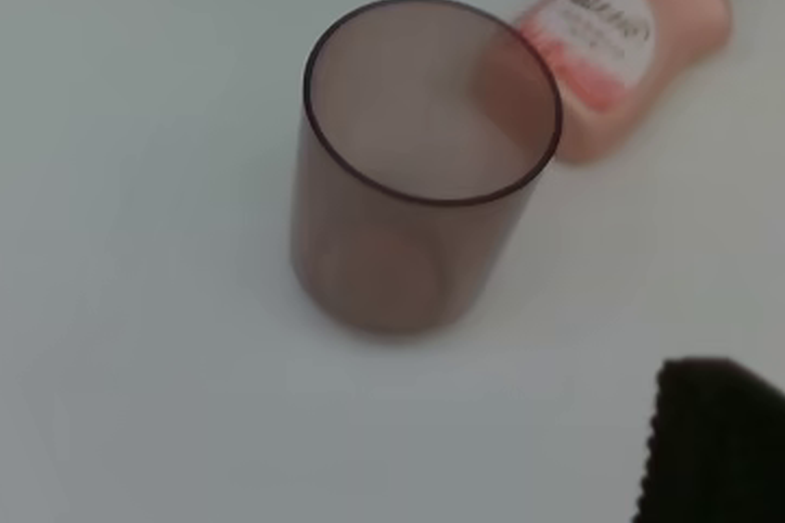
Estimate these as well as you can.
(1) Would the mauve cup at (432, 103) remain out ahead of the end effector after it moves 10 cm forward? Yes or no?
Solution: Yes.
